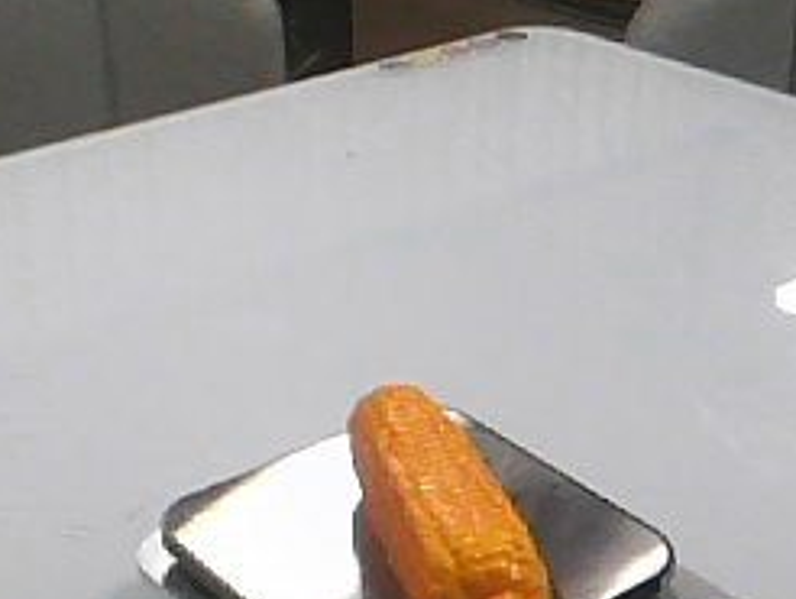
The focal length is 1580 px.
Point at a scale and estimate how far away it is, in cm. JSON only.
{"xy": [273, 545], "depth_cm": 54.2}
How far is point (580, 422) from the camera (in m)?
0.691
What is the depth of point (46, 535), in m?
0.615
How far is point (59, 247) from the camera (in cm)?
85.8
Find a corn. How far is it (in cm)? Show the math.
Pixel: (457, 545)
Edge pixels: (385, 549), (504, 489)
Size in pixels = √((504 - 385)² + (549 - 489)²) = 133 px
Actual size ≈ 4.2 cm
Depth = focal length · actual size / size in pixels = 1580 · 4.2 / 133 = 49.9 cm
